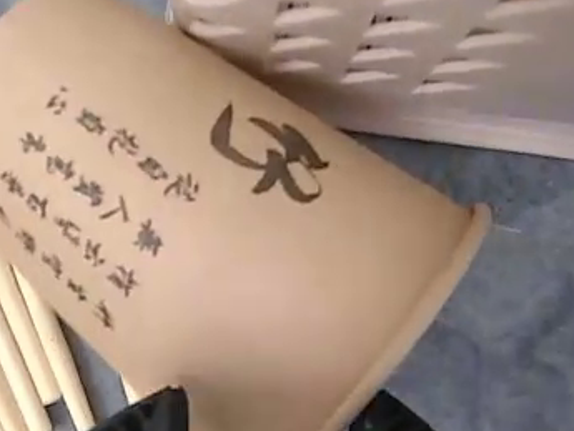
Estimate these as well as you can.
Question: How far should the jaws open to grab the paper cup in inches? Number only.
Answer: 2.4

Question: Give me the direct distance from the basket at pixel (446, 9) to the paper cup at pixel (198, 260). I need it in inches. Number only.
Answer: 2.2

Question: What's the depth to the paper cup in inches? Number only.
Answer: 4.9

